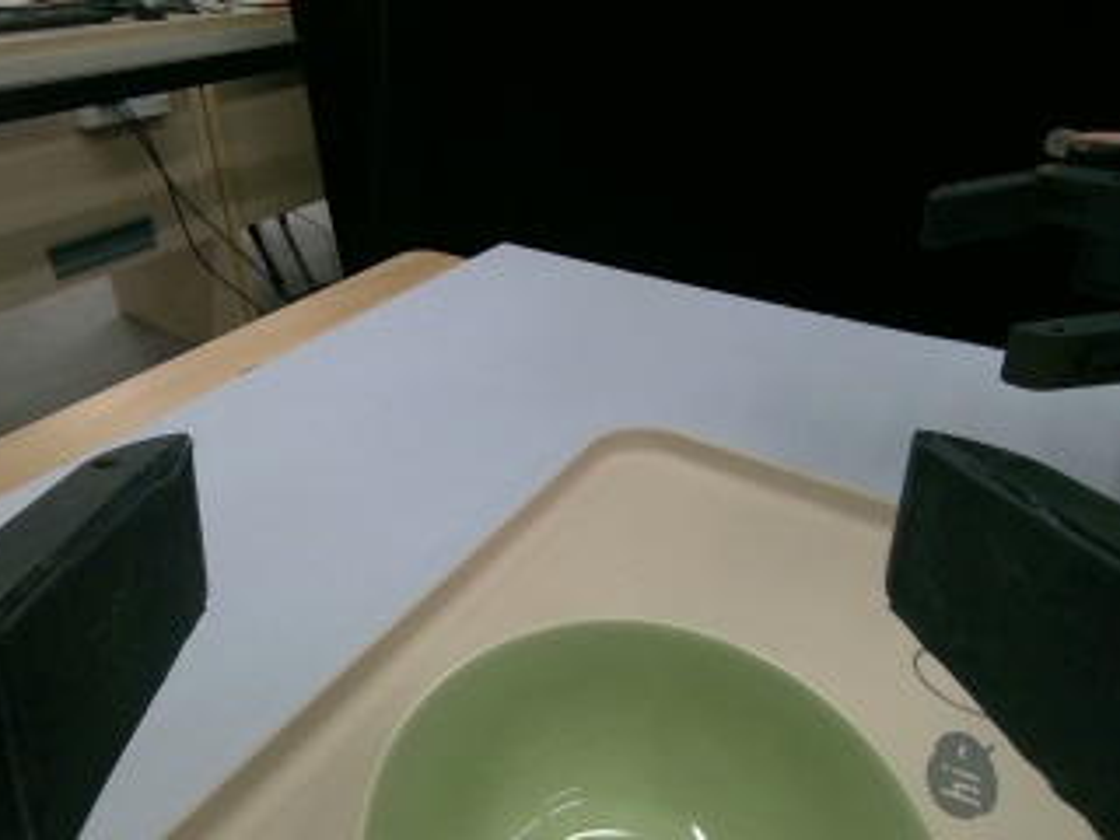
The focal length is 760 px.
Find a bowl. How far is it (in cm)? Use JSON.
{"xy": [614, 729], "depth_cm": 21.7}
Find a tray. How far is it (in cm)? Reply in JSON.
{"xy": [677, 533], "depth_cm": 33.4}
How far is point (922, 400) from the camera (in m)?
0.417
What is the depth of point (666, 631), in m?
0.207
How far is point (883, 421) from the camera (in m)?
0.402
